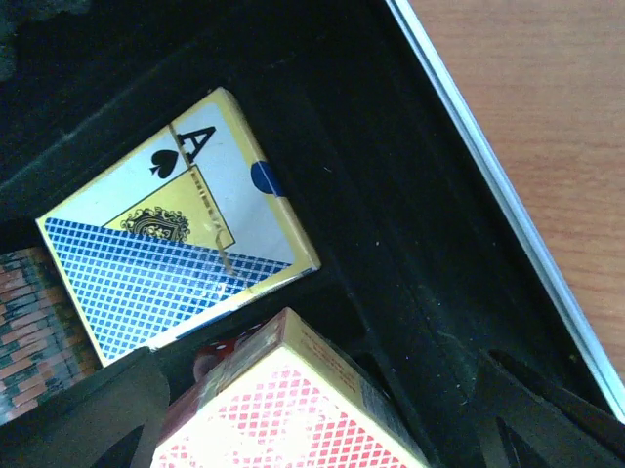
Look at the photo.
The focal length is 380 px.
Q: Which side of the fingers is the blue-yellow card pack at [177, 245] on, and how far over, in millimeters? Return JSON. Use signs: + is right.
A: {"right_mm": -47}
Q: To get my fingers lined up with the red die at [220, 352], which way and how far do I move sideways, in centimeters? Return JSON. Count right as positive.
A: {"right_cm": -3}
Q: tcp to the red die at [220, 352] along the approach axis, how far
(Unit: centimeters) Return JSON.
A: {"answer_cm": 3}
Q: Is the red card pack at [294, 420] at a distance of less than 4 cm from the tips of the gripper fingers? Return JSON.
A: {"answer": true}
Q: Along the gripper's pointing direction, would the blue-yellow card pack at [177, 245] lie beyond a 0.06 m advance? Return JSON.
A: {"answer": false}
